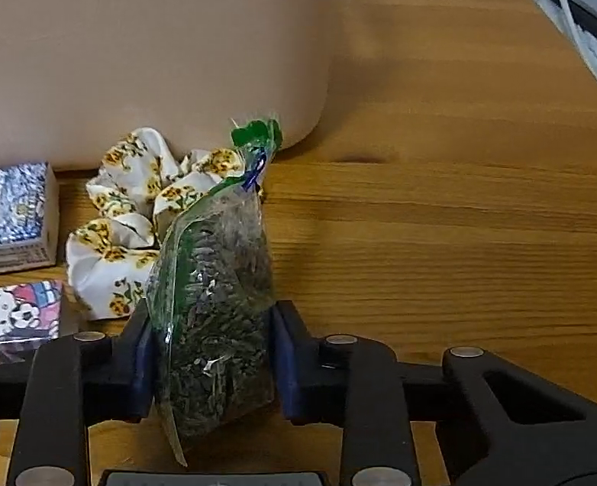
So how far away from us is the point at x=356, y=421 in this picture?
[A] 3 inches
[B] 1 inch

A

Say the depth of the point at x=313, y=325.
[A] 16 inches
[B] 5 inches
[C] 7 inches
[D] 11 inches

C

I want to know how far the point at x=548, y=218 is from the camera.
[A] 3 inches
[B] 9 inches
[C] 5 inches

B

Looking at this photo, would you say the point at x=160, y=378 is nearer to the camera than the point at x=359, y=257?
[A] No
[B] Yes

B

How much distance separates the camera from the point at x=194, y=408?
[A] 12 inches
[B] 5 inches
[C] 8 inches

B

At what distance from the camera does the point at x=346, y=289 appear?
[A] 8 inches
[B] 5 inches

A

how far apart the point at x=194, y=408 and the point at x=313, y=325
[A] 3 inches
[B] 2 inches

A

